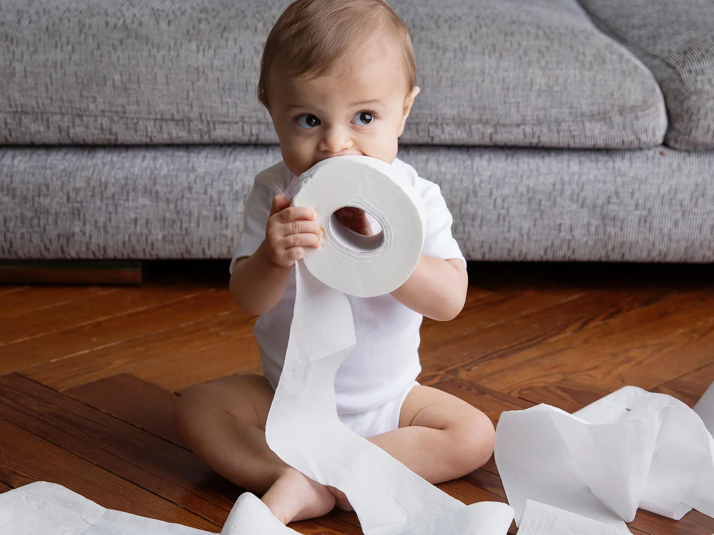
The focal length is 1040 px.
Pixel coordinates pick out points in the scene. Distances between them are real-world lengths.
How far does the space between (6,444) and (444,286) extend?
21.2 inches

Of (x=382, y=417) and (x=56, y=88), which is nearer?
(x=382, y=417)

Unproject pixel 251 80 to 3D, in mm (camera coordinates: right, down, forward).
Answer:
(-165, -292, 1628)

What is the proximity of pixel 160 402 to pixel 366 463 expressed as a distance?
0.40 metres

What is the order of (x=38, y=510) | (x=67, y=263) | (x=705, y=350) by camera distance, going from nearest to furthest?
(x=38, y=510)
(x=705, y=350)
(x=67, y=263)

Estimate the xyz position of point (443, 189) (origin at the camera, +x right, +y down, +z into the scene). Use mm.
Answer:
(139, -125, 1678)

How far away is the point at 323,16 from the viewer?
0.93m

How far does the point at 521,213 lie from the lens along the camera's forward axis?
1.69 m

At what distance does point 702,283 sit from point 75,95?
43.8 inches

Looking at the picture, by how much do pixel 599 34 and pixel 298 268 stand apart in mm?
1001

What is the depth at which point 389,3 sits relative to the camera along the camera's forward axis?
1.78 metres

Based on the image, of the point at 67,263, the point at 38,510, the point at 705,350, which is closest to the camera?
the point at 38,510

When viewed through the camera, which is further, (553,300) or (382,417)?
(553,300)

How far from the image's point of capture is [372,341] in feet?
3.53

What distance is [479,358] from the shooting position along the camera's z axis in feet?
4.83

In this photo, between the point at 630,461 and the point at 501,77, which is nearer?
the point at 630,461

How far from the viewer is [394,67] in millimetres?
946

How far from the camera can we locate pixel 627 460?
3.36 ft

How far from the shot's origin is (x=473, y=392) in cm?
135

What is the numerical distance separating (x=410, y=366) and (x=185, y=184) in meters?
0.68

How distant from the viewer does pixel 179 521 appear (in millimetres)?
1008

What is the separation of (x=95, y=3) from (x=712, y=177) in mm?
1049

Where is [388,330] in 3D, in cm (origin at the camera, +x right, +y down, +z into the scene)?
(3, 7, 108)
